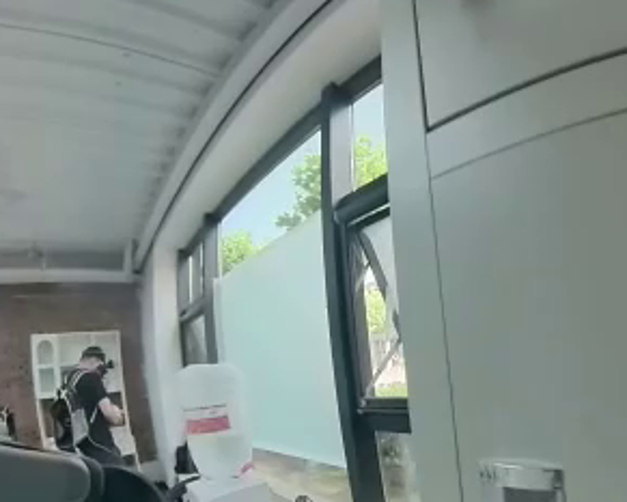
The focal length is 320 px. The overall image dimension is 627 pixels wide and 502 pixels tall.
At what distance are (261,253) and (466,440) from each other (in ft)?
7.05

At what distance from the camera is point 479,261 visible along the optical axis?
141 millimetres

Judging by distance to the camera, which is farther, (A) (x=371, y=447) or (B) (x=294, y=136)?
(B) (x=294, y=136)

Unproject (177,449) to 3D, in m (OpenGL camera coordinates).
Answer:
(-1.525, -1.838, -3.071)

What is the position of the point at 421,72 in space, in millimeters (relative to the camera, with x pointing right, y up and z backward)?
(58, 115, -200)

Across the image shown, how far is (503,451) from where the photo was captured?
0.11 metres

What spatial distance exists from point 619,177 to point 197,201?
9.557ft

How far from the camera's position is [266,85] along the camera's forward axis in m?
1.70

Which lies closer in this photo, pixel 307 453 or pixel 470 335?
pixel 470 335

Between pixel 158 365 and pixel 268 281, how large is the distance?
84.73 inches

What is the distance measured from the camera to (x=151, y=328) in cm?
356.3

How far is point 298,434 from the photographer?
1733 mm

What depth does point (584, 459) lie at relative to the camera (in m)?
0.08

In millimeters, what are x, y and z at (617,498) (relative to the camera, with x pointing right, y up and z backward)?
(110, -92, -61)

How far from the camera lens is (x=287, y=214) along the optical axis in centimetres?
202.1

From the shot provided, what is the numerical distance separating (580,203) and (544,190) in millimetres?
18

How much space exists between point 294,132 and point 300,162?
0.613 feet

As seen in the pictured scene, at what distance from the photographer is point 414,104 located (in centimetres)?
19.8

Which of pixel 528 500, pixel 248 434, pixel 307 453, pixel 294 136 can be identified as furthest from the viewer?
pixel 294 136

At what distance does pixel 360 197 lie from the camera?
52.57 inches

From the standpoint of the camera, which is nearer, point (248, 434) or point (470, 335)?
point (470, 335)

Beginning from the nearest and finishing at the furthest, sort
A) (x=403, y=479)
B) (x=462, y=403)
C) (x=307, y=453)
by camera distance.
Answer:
(x=462, y=403) < (x=403, y=479) < (x=307, y=453)

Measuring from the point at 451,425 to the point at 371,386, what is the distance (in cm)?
121.5
